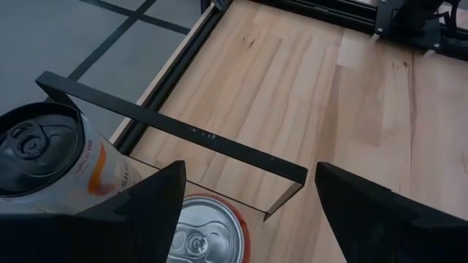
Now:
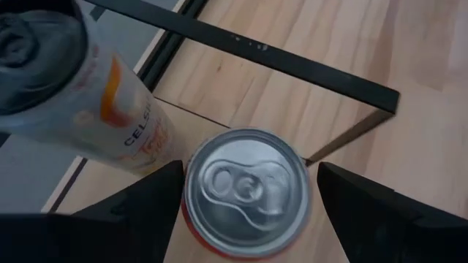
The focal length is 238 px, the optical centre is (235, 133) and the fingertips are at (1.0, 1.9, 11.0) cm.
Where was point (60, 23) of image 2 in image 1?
[65, 125]
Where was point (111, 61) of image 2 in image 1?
[100, 147]
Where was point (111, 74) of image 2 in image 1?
[99, 158]
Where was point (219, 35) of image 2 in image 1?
[179, 127]
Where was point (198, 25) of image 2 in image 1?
[161, 118]
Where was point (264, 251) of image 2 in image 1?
out of view
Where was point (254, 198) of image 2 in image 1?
[201, 252]
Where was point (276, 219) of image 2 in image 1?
out of view
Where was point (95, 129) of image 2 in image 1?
[82, 200]
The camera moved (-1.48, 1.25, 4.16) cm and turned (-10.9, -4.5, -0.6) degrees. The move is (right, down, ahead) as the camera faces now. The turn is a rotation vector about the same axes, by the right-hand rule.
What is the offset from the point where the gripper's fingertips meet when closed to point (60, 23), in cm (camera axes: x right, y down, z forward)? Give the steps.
Same point in image 1: (65, 125)
Lens distortion: small
Corrected for the turn = (65, 125) rotated by (10.9, 4.5, 0.6) degrees = (88, 79)
Disparity in y = 79 - 23 = 56 px
Pixels from centre = 79 - 133 = -54 px
Depth = (focal length × move down - pixels from centre × move ahead) / disparity = (238 × 1.25 - (-54) × 4.16) / 56 = (297.5 - (-224.64)) / 56 = 522.14 / 56 = 9.3 cm
Right of the camera ≈ -7.0 cm
Down from the camera ≈ -4.4 cm
From the fingertips = (right, down, depth) - fingertips = (-7.0, -4.4, 9.3) - (1.0, 1.9, 11.0) = (-8.0, -6.3, -1.7) cm
If I closed now, would that point be between the fingertips? no
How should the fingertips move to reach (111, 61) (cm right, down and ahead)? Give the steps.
Same point in image 1: (100, 147)
Lens distortion: small
Corrected for the turn = (100, 147) rotated by (10.9, 4.5, 0.6) degrees = (123, 101)
Disparity in y = 101 - 61 = 40 px
Pixels from centre = 101 - 133 = -32 px
Depth = (focal length × move down - pixels from centre × move ahead) / disparity = (238 × 1.25 - (-32) × 4.16) / 40 = (297.5 - (-133.12)) / 40 = 430.62 / 40 = 10.8 cm
Right of the camera = (x - centre x) × depth / focal length = (111 - 235) × 10.8 / 238 = -5.6 cm
Down from the camera = (y - centre y) × depth / focal length = (61 - 133) × 10.8 / 238 = -3.3 cm
From the fingertips = (right, down, depth) - fingertips = (-5.6, -3.3, 10.8) - (1.0, 1.9, 11.0) = (-6.6, -5.2, -0.2) cm
If I closed now, would that point be between the fingertips? no
